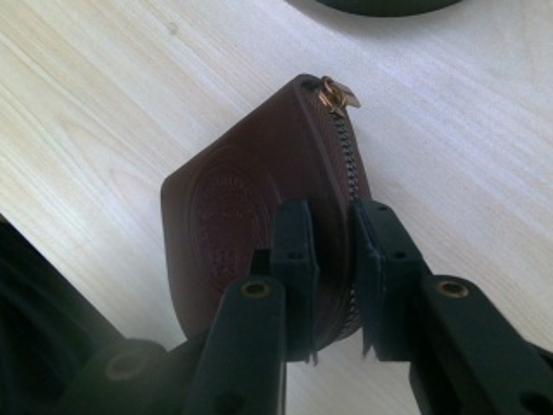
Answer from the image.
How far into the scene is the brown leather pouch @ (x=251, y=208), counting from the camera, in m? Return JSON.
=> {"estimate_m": 0.134}
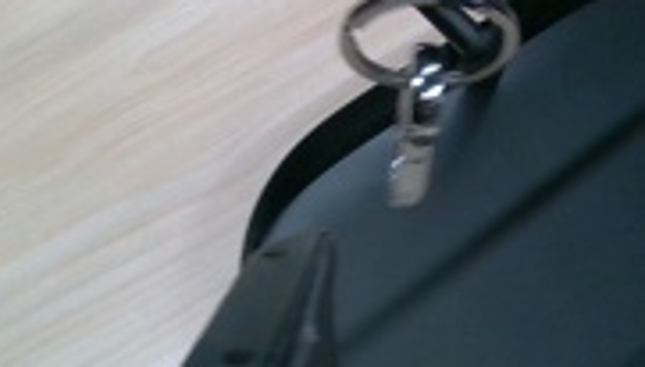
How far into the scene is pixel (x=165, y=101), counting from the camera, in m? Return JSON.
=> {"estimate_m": 0.323}
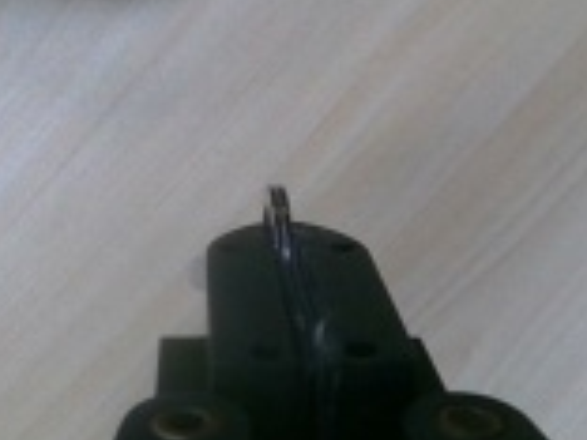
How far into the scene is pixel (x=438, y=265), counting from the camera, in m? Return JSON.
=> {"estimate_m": 0.240}
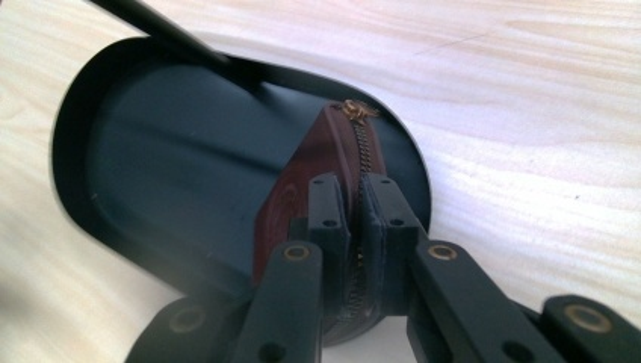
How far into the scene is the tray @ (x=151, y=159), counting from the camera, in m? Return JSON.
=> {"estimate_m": 0.260}
